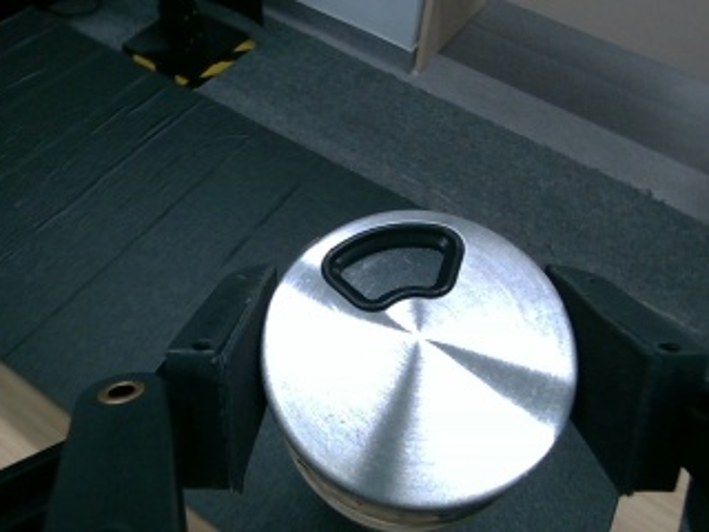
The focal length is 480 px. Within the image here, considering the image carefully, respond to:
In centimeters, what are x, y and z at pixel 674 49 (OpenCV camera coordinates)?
(92.4, -62.3, 135.3)

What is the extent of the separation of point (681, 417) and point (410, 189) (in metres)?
1.525

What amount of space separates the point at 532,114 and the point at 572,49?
49.5cm

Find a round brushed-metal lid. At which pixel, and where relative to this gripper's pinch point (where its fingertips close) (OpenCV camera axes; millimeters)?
(419,362), offset (-1, 10, -31)

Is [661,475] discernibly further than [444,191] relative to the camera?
No

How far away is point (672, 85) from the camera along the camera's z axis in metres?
2.000

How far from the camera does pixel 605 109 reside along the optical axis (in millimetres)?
1891

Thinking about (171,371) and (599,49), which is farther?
(599,49)

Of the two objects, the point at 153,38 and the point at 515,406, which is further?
the point at 153,38

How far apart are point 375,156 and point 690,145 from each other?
49.15 inches

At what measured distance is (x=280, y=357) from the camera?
0.272 feet

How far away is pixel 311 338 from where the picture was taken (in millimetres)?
84

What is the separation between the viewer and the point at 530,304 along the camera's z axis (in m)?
0.086

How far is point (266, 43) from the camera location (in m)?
1.916

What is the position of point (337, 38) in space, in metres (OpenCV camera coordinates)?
(-0.066, -0.928, 1.963)

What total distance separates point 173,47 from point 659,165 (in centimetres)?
183.3

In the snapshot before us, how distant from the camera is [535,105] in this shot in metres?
1.876

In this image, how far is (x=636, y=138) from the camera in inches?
71.73
